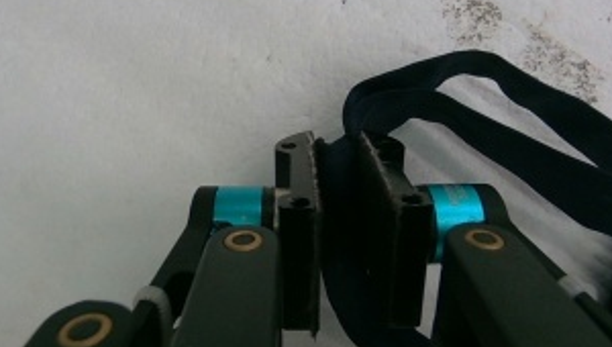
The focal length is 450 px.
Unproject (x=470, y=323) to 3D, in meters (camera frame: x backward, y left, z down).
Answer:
(-0.064, -0.023, 0.021)

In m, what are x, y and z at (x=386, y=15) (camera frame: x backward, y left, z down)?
(-0.125, -0.023, -0.045)

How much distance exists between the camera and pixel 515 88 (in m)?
0.100

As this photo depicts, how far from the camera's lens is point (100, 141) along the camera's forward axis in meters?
0.112

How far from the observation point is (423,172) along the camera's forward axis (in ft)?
0.323

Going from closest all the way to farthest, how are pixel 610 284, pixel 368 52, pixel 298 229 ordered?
pixel 298 229, pixel 610 284, pixel 368 52

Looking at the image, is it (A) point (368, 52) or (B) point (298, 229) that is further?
(A) point (368, 52)

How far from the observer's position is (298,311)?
81 millimetres

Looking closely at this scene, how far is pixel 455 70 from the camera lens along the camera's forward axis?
10.1cm

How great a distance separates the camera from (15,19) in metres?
0.116

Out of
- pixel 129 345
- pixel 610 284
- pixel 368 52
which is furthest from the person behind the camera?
pixel 368 52

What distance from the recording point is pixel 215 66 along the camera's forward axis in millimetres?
118

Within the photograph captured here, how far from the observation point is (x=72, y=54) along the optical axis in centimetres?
11.6

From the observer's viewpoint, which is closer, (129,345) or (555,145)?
(129,345)

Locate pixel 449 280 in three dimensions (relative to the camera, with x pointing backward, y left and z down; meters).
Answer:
(-0.072, -0.023, 0.017)

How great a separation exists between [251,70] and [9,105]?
6.4 cm

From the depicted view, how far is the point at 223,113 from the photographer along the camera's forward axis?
0.116 metres

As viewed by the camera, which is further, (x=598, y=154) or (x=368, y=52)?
(x=368, y=52)

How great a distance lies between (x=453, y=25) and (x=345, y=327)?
88 millimetres

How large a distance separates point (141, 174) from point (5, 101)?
0.042 m

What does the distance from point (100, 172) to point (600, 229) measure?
4.53 inches

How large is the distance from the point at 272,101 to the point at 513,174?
61 mm

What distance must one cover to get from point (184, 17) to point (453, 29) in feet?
0.249
